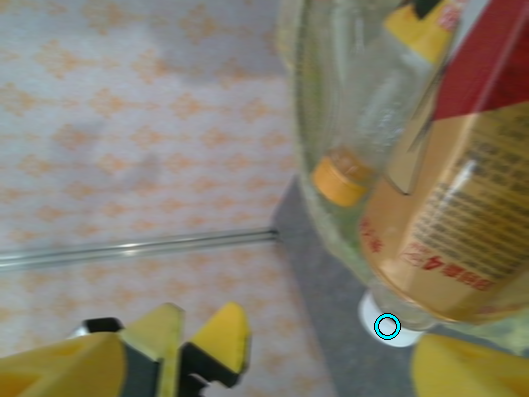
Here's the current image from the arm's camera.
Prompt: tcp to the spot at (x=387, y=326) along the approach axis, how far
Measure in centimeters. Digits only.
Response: 5.3

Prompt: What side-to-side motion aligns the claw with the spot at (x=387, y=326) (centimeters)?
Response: 5.2 to the right

